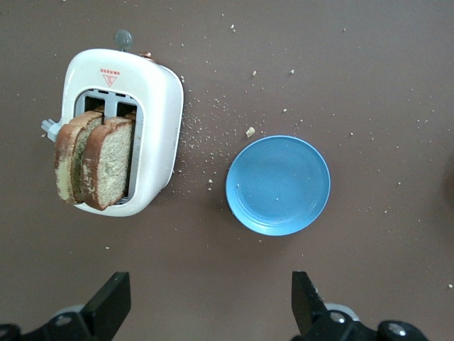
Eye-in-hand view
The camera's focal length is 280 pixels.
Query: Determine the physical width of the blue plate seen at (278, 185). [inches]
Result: 7.7 inches
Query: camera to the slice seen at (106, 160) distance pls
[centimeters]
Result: 30.9 centimeters
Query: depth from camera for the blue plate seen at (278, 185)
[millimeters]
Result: 535 millimeters
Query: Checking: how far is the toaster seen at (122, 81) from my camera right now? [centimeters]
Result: 33.7 centimeters
